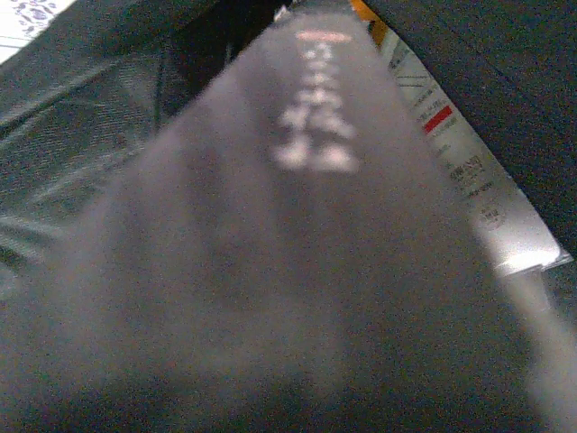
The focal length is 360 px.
<question>For this image, determine the depth of the surface at (24,20). Tell me briefly.</question>
<answer>25 inches.</answer>
<question>What depth does the camera see the surface at (23,33) at? Tell me briefly.</question>
<answer>About 26 inches.</answer>
